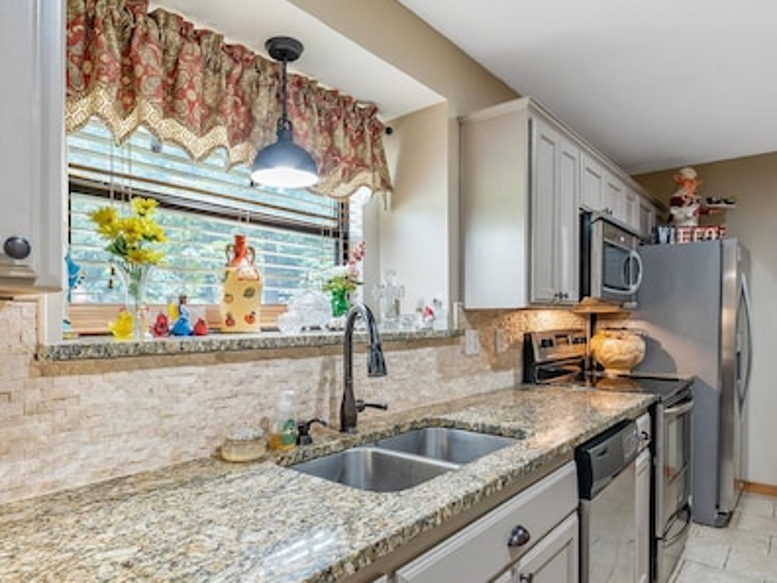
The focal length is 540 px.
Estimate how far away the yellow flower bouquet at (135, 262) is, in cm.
132.8
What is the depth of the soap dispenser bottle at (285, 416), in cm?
152.6
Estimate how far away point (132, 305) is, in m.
1.364
